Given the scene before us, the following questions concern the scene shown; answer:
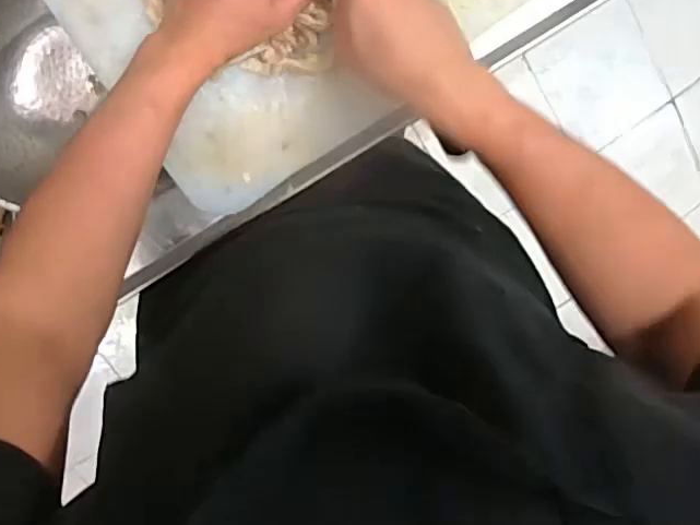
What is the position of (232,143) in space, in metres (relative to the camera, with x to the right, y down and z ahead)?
(-0.098, -0.097, 0.547)

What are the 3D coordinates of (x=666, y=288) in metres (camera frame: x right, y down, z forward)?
(0.186, 0.021, 0.368)

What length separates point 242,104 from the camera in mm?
538

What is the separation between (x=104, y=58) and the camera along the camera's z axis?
50.5 centimetres

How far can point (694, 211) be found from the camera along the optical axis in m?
1.592

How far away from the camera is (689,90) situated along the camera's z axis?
1461mm

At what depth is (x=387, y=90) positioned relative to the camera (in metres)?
0.442

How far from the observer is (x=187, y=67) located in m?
0.449

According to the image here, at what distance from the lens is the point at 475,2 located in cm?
53.5

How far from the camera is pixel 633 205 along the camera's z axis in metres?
0.387

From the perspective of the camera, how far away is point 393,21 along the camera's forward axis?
0.434 m
